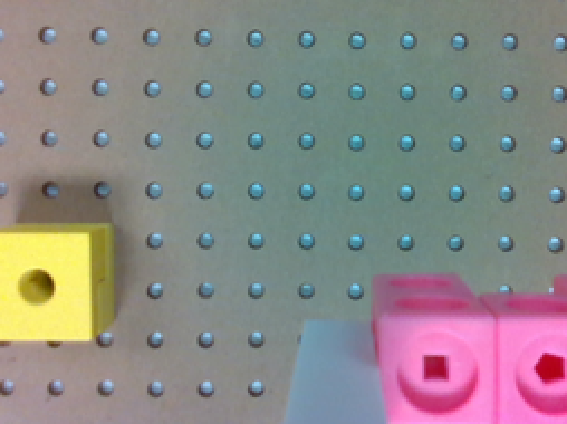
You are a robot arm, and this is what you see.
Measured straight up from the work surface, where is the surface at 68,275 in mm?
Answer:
31
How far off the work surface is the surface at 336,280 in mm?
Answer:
0
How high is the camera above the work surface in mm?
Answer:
344
